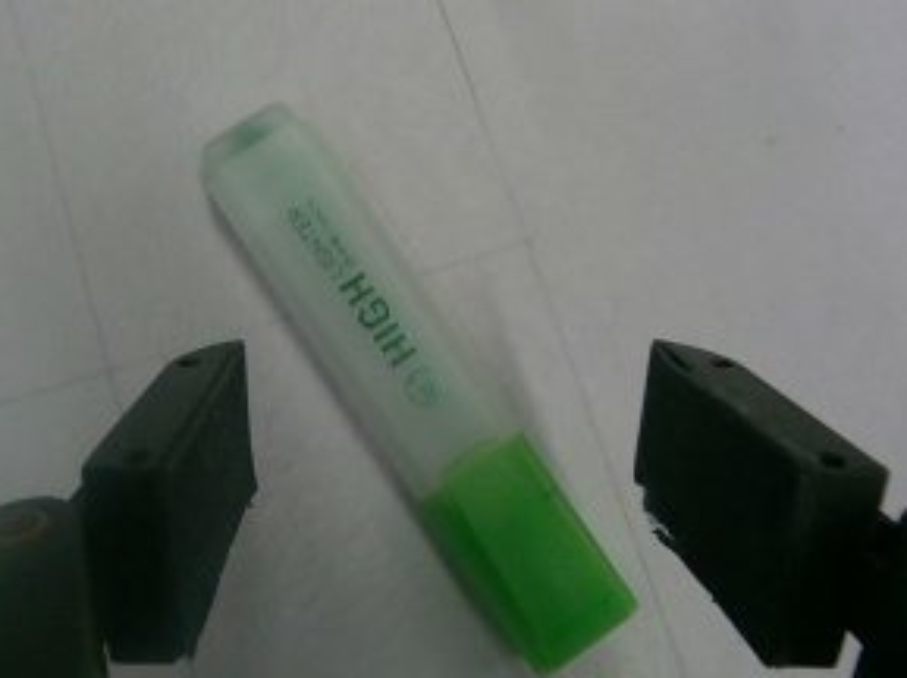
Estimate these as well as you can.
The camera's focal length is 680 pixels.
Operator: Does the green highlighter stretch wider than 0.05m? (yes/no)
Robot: No
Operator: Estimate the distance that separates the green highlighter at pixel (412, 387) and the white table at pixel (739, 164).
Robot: ~0.091m
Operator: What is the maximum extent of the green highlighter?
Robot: ~0.120m
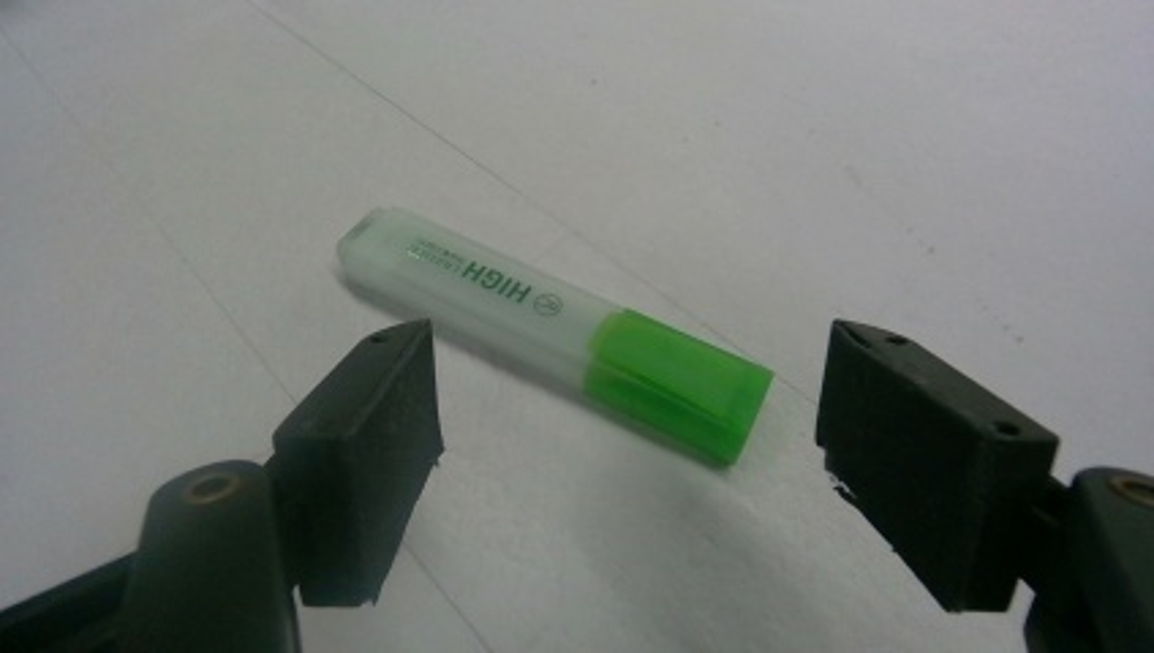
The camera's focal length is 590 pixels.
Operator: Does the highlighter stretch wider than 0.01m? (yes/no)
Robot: Yes
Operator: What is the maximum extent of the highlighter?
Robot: ~0.118m
